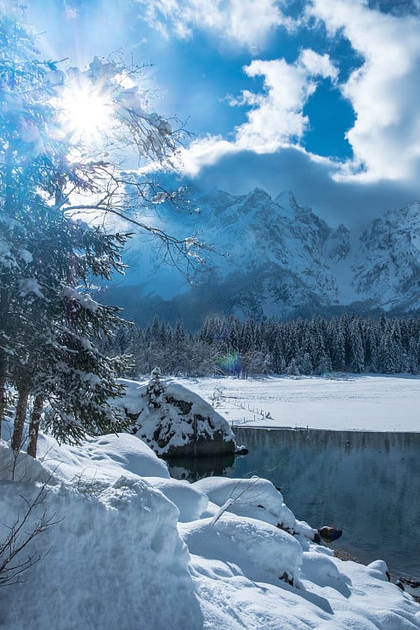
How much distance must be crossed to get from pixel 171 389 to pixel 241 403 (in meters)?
26.7

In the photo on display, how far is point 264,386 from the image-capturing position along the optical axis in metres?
75.7

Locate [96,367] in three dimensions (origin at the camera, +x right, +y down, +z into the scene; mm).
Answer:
(-1534, 711, 5903)

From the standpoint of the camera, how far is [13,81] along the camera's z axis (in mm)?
4935

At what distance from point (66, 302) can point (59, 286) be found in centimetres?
27

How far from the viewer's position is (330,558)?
1181 cm

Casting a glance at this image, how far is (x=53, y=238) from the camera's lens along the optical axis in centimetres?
561

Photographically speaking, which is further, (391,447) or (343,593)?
(391,447)

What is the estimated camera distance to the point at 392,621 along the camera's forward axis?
9.61 metres

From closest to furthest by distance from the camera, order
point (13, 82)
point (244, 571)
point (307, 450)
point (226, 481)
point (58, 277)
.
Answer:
point (13, 82) < point (58, 277) < point (244, 571) < point (226, 481) < point (307, 450)

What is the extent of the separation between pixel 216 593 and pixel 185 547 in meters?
0.99

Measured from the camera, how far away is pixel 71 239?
18.9 feet

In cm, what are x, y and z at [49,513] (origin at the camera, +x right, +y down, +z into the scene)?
(-184, 229, 504)

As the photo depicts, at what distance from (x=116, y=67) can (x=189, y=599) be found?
261 inches

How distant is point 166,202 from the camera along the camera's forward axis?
559 centimetres

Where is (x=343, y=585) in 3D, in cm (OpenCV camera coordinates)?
(333, 673, 1093)

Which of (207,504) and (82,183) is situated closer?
(82,183)

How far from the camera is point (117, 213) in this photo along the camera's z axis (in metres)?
5.72

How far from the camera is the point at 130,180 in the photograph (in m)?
5.57

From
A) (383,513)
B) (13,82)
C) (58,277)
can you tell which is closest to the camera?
(13,82)

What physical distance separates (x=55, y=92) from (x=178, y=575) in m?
6.32

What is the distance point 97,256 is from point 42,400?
93.0 inches
